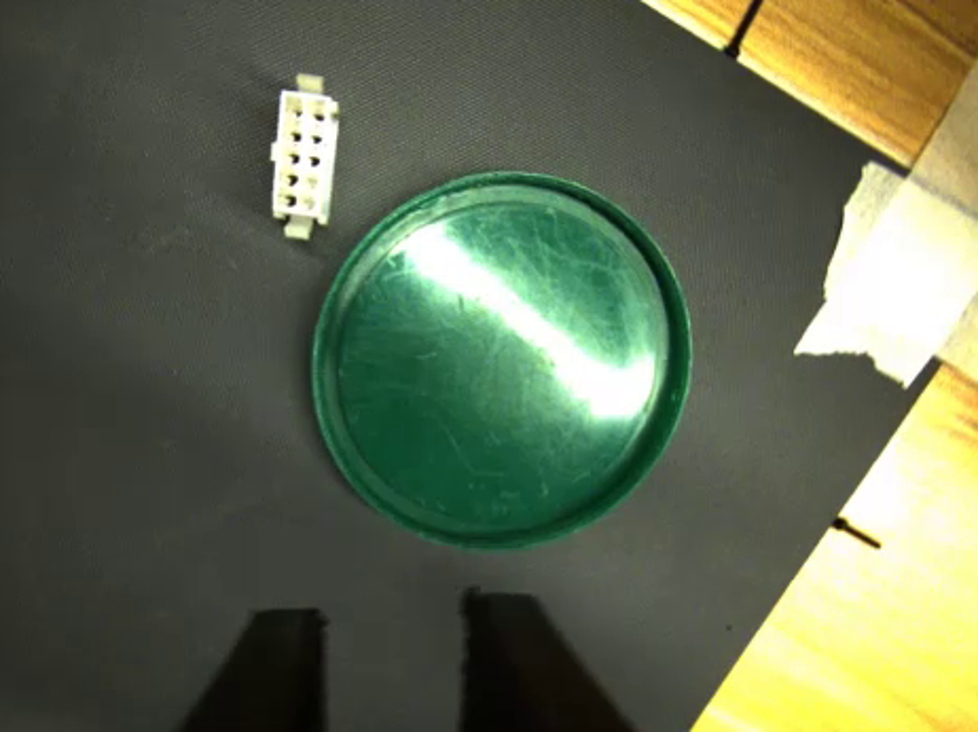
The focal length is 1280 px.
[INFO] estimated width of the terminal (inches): 0.5
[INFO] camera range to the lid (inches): 10.3
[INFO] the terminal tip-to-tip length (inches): 1.2
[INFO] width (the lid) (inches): 3.0
